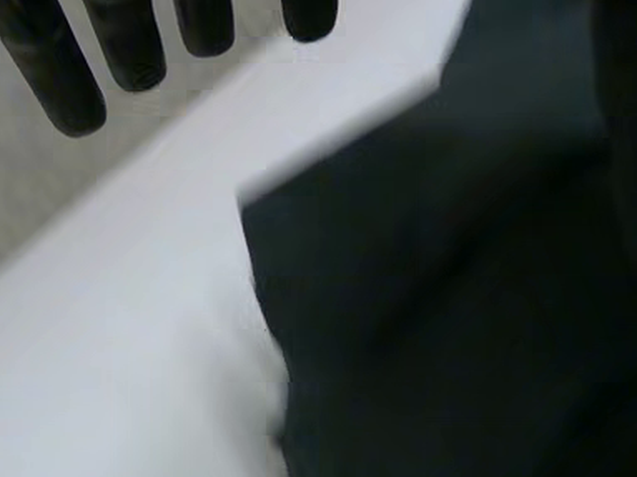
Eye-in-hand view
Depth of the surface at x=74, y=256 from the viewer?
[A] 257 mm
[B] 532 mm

[B] 532 mm

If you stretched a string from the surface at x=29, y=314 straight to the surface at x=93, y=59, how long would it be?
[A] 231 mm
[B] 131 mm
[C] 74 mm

[A] 231 mm

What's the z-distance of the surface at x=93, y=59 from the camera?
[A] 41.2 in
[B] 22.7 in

[B] 22.7 in

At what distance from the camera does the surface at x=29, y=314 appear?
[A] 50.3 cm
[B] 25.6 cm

[A] 50.3 cm

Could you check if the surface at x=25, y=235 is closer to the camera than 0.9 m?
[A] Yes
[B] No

[A] Yes

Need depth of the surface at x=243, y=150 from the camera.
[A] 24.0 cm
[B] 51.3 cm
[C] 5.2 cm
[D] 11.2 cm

[B] 51.3 cm

